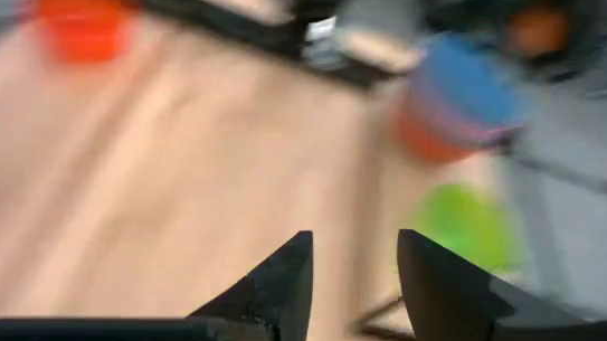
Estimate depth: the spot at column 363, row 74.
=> 64.4 centimeters
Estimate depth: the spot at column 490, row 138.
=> 43.4 centimeters
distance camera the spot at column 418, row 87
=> 43.4 centimeters
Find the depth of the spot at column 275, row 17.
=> 67.0 centimeters
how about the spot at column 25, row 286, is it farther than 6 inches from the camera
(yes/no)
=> yes
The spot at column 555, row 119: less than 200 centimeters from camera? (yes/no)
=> no
